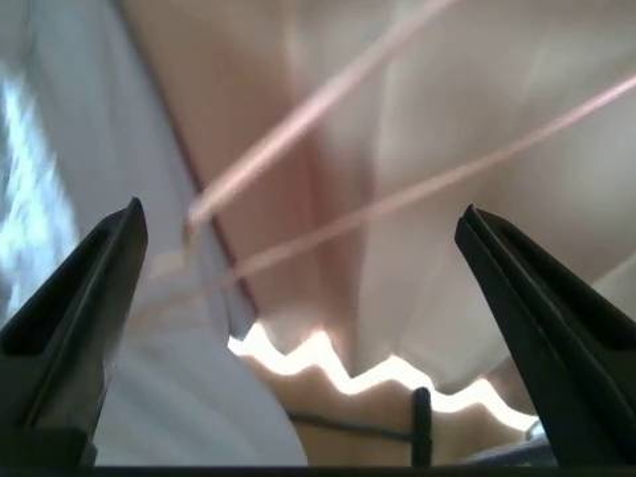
Assess if the surface at column 490, row 248 is at a larger distance from the camera than the surface at column 611, row 90.
=> no
Assess if the surface at column 485, row 263 is at a larger distance from the camera than the surface at column 627, row 278.
=> no
Assess if the surface at column 606, row 268 is at a larger distance from the camera than the surface at column 472, row 184.
=> yes
I'd like the distance from the camera to the surface at column 410, row 53. Reply in plain English.
=> About 26.4 centimeters from the camera.
